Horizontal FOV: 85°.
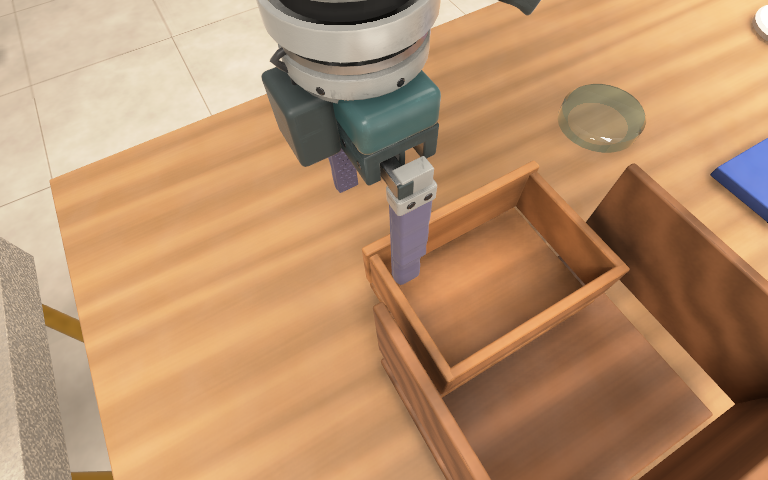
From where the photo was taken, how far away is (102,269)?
44.4cm

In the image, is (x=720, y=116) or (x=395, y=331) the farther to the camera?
(x=720, y=116)

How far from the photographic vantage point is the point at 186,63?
179.2 cm

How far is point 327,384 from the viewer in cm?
38.0

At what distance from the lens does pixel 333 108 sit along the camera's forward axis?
18.1 centimetres

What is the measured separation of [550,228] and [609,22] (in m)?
0.43

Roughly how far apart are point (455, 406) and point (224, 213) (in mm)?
319

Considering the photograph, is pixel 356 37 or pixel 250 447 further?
pixel 250 447

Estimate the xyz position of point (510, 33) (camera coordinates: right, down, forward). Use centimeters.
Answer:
(18.5, -30.2, 61.4)

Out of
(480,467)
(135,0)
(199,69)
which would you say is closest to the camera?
(480,467)

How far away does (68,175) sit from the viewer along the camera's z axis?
1.666 feet

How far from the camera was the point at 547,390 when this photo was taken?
1.191 feet

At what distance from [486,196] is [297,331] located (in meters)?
0.22

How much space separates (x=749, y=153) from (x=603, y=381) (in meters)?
0.33

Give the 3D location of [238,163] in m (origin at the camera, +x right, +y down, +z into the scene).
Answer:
(-0.177, -0.093, 0.509)

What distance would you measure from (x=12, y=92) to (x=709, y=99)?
2.33 metres

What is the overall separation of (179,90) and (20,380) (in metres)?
1.40

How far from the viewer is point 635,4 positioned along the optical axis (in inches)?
25.15

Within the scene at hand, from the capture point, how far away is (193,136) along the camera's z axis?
0.53 meters

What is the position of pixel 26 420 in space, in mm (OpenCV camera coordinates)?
(-500, 253, 586)

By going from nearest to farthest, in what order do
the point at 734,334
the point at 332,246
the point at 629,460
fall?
1. the point at 734,334
2. the point at 629,460
3. the point at 332,246

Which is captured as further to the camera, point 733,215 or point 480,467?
point 733,215

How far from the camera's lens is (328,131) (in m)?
0.19
